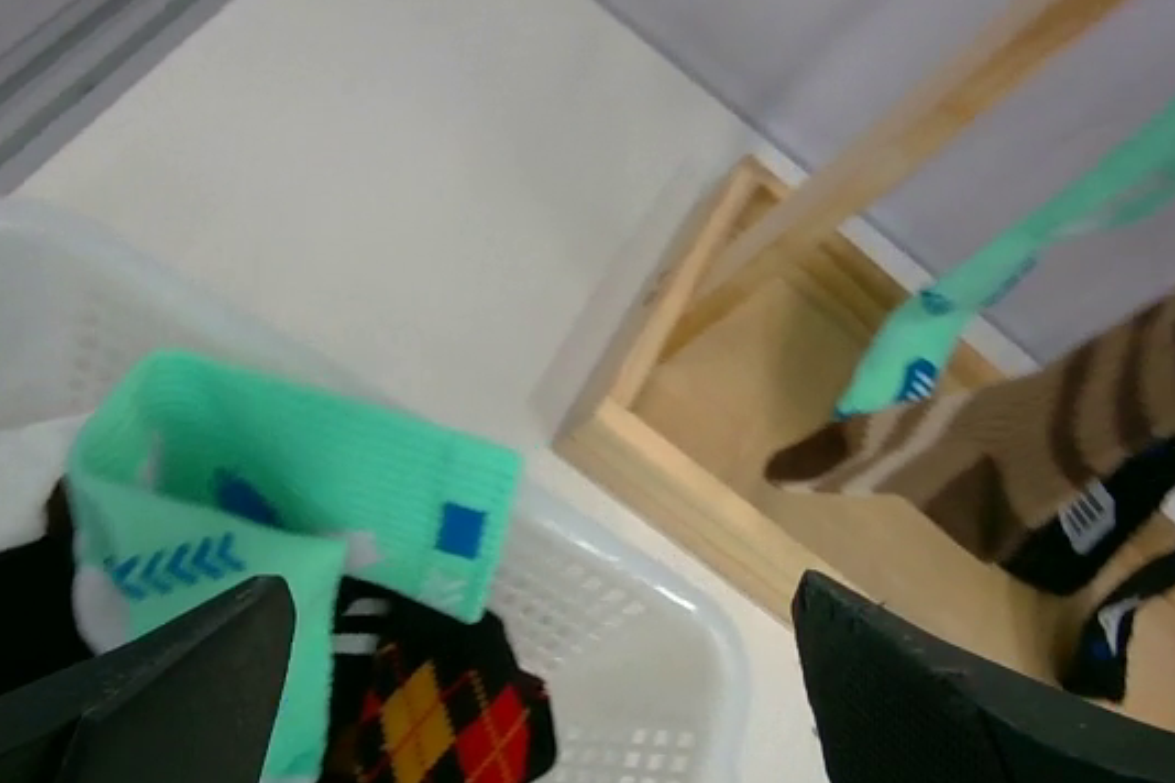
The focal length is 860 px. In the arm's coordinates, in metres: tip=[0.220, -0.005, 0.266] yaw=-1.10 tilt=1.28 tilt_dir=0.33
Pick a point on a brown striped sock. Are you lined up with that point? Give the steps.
Brown striped sock: at (989, 460)
Going straight down, the gripper lands at: (308, 715)
Gap right in the image ≈ 0.231 m
Gap up in the image ≈ 0.095 m
Image right, in the arm's axes = (cos(yaw), sin(yaw)) = (cos(-1.10), sin(-1.10)) = (0.454, -0.891)
Image up, in the arm's axes = (-sin(yaw), cos(yaw)) = (0.891, 0.454)
Move = gap right × image right + gap up × image up = 0.231 × (0.454, -0.891) + 0.095 × (0.891, 0.454) = (0.190, -0.163) m
Target = tip + move = (0.220, -0.005) + (0.190, -0.163) = (0.410, -0.168) m
Length of the move = √(0.190² + (-0.163)²) = 0.250 m
Lined up (within 0.02 m)? 0.250 ≥ 0.02, so no
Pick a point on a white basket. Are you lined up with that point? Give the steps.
White basket: at (1, 313)
Going straight down, the gripper lands at: (308, 715)
Gap right in the image ≈ -0.125 m
Gap up in the image ≈ 0.131 m
Image right, in the arm's axes = (cos(yaw), sin(yaw)) = (cos(-1.10), sin(-1.10)) = (0.454, -0.891)
Image up, in the arm's axes = (-sin(yaw), cos(yaw)) = (0.891, 0.454)
Move = gap right × image right + gap up × image up = -0.125 × (0.454, -0.891) + 0.131 × (0.891, 0.454) = (0.060, 0.171) m
Target = tip + move = (0.220, -0.005) + (0.060, 0.171) = (0.280, 0.166) m
Length of the move = √(0.060² + 0.171²) = 0.181 m
Lined up (within 0.02 m)? 0.181 ≥ 0.02, so no
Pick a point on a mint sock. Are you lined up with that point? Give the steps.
Mint sock: at (1169, 155)
Going straight down, the gripper lands at: (308, 715)
Gap right in the image ≈ 0.346 m
Gap up in the image ≈ 0.257 m
Image right, in the arm's axes = (cos(yaw), sin(yaw)) = (cos(-1.10), sin(-1.10)) = (0.454, -0.891)
Image up, in the arm's axes = (-sin(yaw), cos(yaw)) = (0.891, 0.454)
Move = gap right × image right + gap up × image up = 0.346 × (0.454, -0.891) + 0.257 × (0.891, 0.454) = (0.386, -0.192) m
Target = tip + move = (0.220, -0.005) + (0.386, -0.192) = (0.606, -0.197) m
Length of the move = √(0.386² + (-0.192)²) = 0.431 m
Lined up (within 0.02 m)? 0.431 ≥ 0.02, so no
